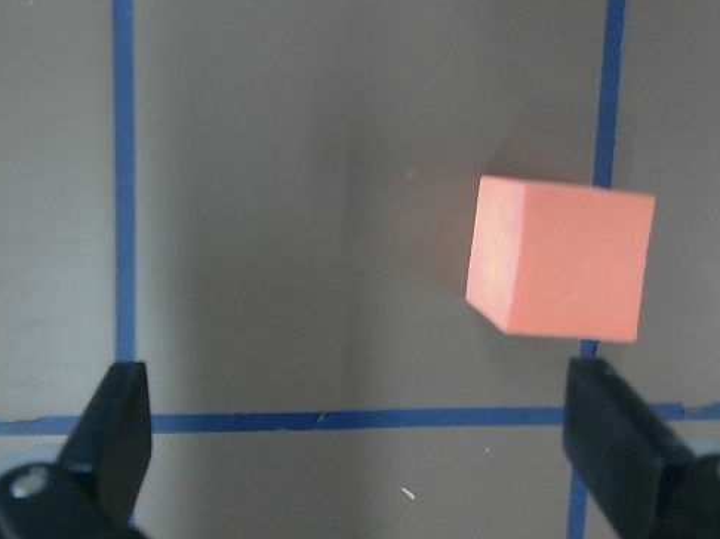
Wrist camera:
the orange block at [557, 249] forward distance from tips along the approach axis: 5 in
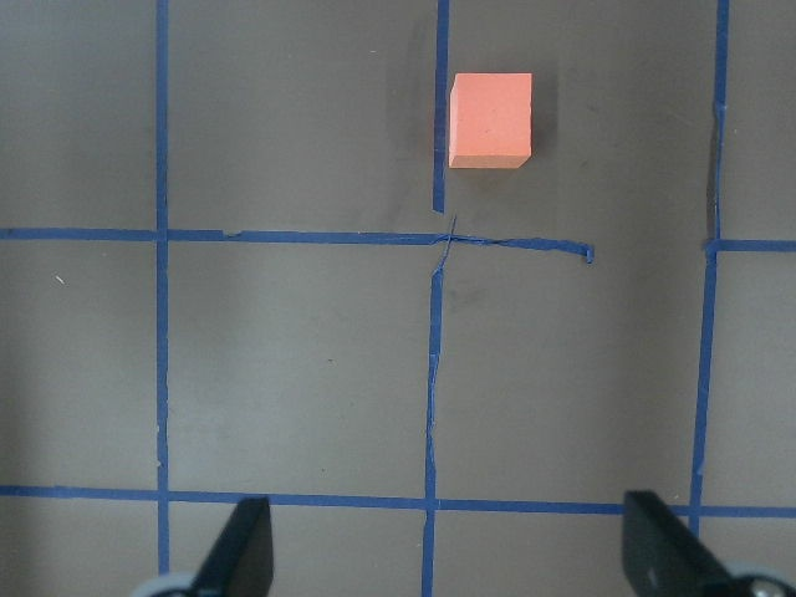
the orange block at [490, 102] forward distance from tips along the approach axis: 11 in
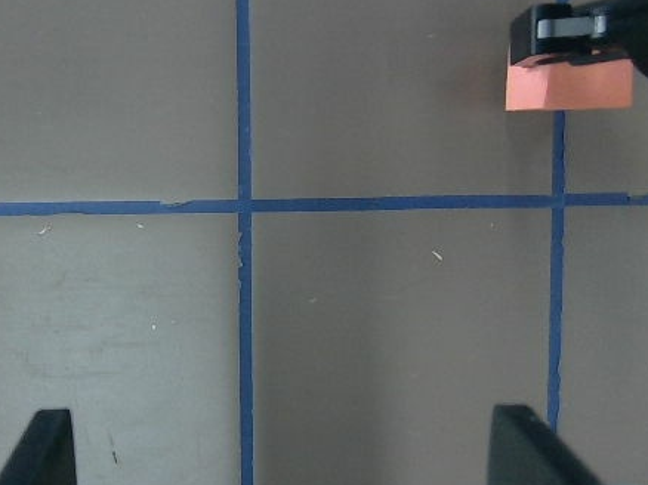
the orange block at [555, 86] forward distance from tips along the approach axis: 13 in
